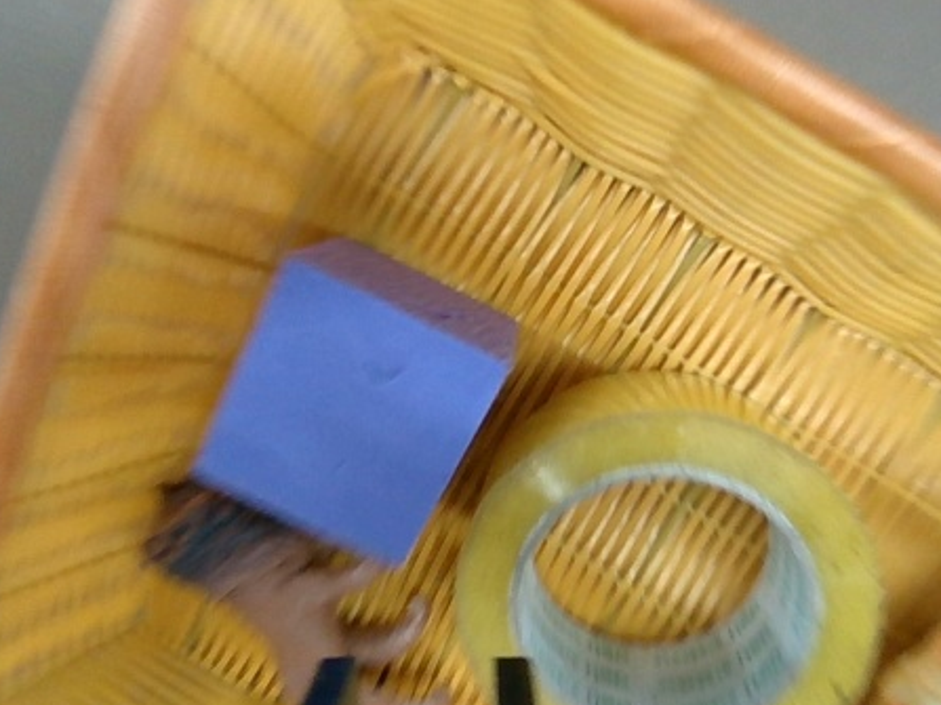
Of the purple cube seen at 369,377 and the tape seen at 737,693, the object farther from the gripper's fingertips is the tape.
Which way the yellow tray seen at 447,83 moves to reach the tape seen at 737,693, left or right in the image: right.
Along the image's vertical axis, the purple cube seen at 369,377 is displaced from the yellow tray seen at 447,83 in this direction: down.
